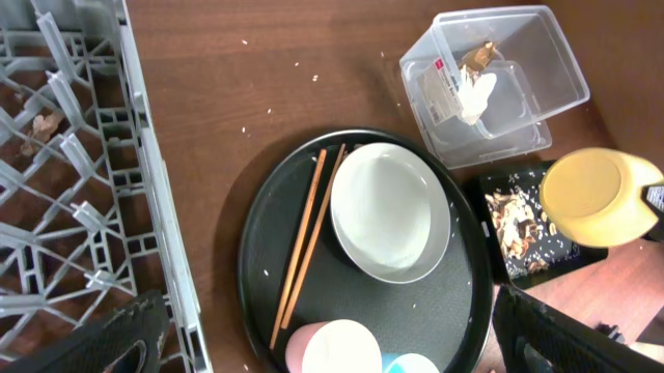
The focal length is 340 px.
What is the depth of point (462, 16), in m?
0.50
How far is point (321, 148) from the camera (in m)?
0.44
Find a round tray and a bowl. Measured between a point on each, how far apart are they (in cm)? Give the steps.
Round tray: pixel (425, 316), depth: about 44.1 cm
Bowl: pixel (388, 202), depth: about 46.5 cm
Offset across the image: about 15.6 cm
Depth offset = 46.5 - 44.1 = 2.4 cm
Straight-line distance = sqrt(offset across the image^2 + depth offset^2) = sqrt(15.6^2 + 2.4^2) = 15.8 cm
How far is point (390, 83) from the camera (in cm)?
54.3
